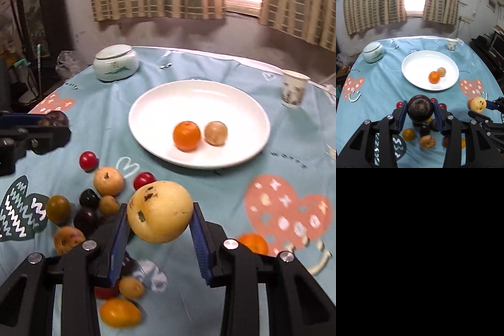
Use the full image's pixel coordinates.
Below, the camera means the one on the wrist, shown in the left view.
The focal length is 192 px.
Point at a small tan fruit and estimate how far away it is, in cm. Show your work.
Location: (216, 132)
Edges: (216, 121), (216, 146)
Apparent size = 146 - 121 = 25 px
Actual size ~ 4.1 cm
Depth = focal length * actual size / apparent size = 192 * 4.1 / 25 = 31.5 cm
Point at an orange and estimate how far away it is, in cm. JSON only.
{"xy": [186, 136], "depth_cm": 28.5}
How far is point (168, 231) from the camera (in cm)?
9.5
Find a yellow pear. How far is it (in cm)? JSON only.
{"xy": [160, 211], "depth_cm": 9.4}
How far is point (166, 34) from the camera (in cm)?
102.7
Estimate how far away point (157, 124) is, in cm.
35.7
